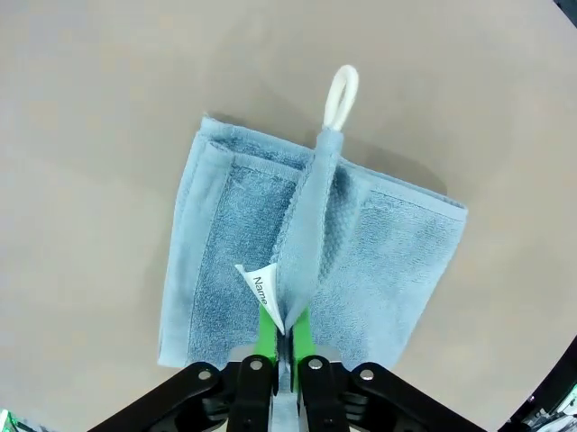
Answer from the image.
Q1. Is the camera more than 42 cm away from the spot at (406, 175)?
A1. No

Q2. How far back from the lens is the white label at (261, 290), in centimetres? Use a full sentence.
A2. Seen from the camera, the white label at (261, 290) lies at a depth of 13 cm.

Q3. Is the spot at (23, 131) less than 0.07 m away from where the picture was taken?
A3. No

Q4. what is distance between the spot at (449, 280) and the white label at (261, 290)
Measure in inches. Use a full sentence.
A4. The 3D distance between the spot at (449, 280) and the white label at (261, 290) comes to 7 in.

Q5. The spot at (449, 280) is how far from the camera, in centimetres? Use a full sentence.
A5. Looking through the camera, the spot at (449, 280) is about 25 cm away.

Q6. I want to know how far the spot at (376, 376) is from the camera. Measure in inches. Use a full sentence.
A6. The spot at (376, 376) appears at a camera distance of 4 in.

